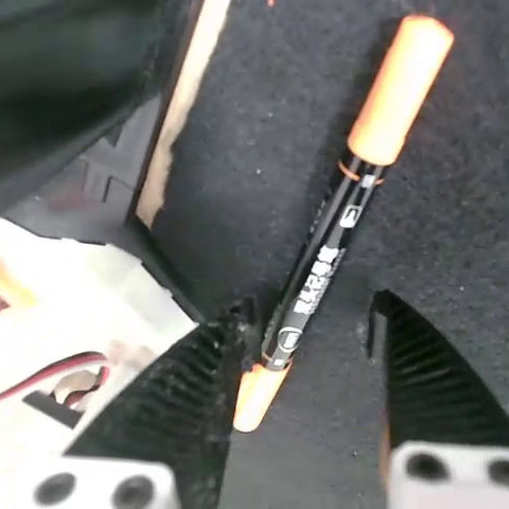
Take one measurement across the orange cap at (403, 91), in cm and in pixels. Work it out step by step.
Actual size ≈ 1.0 cm
Edge pixels: (376, 78), (423, 101)
Size in the image = sqrt((423 - 376)^2 + (101 - 78)^2) = 52 px
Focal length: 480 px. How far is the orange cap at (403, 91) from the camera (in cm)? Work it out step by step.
Distance from the camera = focal length * actual size / size in the image = 480 * 1.0 / 52 = 9.2 cm
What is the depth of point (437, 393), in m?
0.093
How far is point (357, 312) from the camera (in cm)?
14.1
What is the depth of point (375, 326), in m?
0.122
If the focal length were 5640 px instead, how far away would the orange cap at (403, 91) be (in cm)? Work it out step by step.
Distance from the camera = focal length * actual size / size in the image = 5640 * 1.0 / 52 = 108.5 cm
